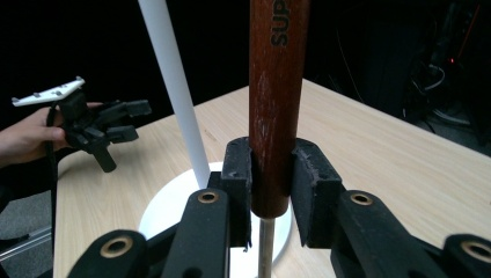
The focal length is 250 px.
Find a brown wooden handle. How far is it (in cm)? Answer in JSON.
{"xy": [280, 15], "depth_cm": 6.9}
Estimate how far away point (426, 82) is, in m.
1.40
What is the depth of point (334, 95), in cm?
57.5
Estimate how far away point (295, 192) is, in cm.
8.9
